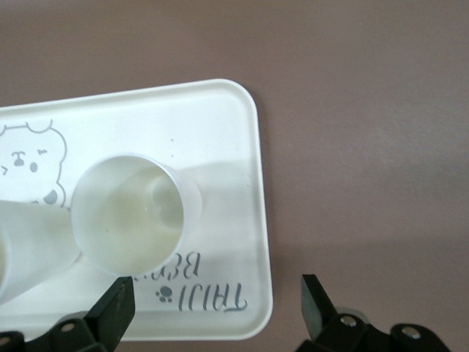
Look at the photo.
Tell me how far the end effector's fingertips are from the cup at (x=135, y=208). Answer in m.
0.119 m
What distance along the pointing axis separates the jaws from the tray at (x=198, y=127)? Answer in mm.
97 mm
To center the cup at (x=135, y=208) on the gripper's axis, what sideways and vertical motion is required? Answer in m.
0.077 m to the left, then 0.022 m up
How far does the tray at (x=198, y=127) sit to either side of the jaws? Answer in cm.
2.2 cm to the left
